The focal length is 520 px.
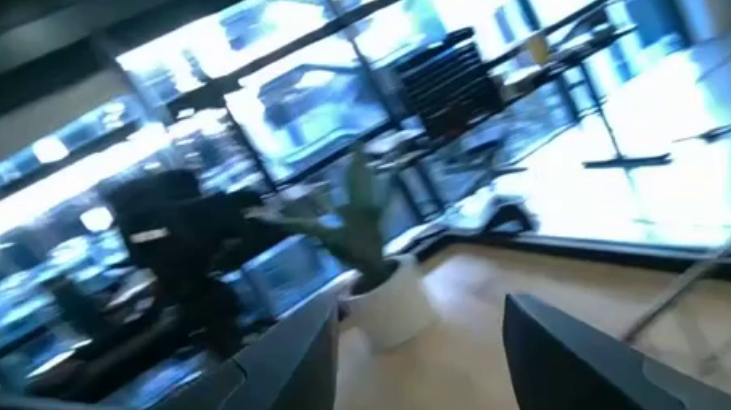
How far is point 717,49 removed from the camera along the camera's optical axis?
4346 millimetres

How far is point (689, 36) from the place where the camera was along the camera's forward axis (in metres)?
4.452

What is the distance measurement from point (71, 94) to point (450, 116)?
2342 mm

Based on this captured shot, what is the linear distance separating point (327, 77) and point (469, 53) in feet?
3.688

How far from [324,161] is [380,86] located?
0.687m

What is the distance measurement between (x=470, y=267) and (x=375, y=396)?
0.846ft

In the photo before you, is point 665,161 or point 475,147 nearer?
point 665,161

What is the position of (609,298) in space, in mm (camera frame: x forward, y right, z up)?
(471, 223, -86)

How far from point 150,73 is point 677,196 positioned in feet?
10.407

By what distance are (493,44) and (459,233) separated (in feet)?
11.639

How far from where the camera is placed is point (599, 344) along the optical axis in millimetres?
78

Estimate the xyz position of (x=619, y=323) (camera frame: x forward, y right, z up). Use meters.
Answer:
(0.427, 0.211, -0.099)

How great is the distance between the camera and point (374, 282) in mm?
636

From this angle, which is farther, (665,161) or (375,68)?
(375,68)

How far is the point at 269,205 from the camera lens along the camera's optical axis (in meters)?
0.676

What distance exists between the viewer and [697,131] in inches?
126.98

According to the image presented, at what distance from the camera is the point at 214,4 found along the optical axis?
3.523 meters

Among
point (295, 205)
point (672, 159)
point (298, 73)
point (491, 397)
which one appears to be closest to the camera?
point (491, 397)

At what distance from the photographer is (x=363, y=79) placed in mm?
3767

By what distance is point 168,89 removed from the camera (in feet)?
11.333

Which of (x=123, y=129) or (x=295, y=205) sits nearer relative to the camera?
(x=295, y=205)

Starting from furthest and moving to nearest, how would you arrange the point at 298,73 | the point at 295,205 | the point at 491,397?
the point at 298,73, the point at 295,205, the point at 491,397

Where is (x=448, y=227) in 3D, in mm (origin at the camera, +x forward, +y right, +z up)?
(901, 143, -39)
